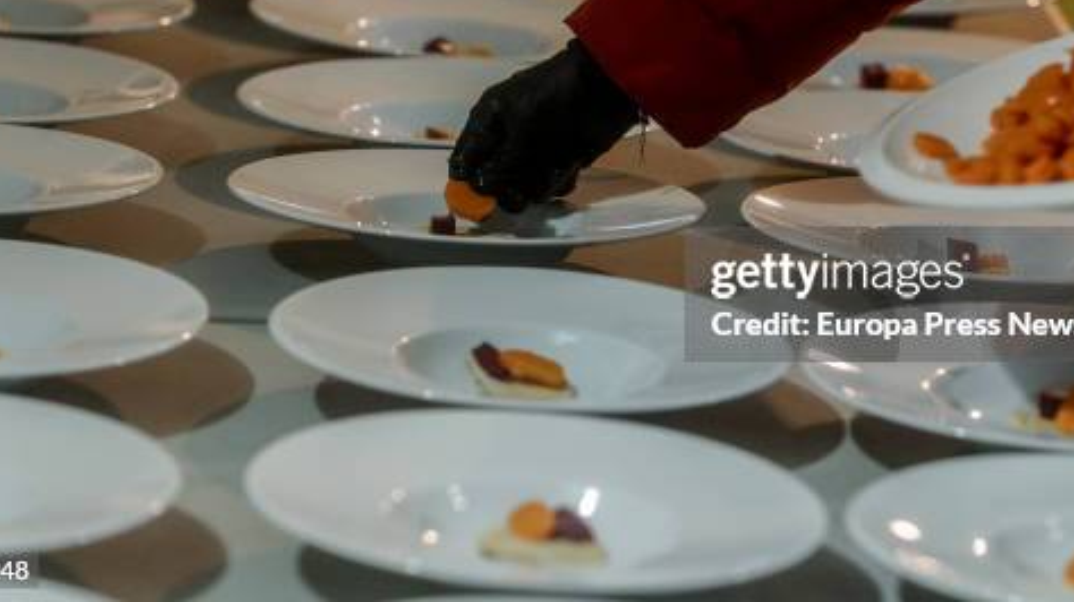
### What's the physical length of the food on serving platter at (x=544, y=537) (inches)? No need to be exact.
2in, roughly.

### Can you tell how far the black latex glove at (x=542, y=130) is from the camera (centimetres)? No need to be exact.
That's 230cm.

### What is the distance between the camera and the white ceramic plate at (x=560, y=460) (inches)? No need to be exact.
Somewhere near 77in.

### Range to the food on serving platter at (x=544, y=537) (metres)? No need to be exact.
It's 1.88m away.

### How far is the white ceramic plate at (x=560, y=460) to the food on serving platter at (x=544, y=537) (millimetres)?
That's roughly 76mm.

